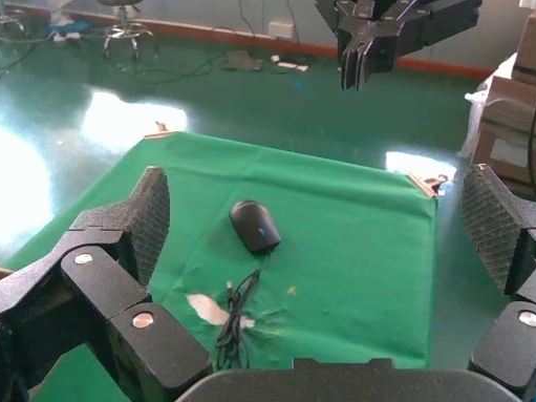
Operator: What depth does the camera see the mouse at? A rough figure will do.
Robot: Maybe 67 centimeters.
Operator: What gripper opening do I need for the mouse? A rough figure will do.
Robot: Roughly 6 centimeters.
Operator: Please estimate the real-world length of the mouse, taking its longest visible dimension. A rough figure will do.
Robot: close to 9 centimeters
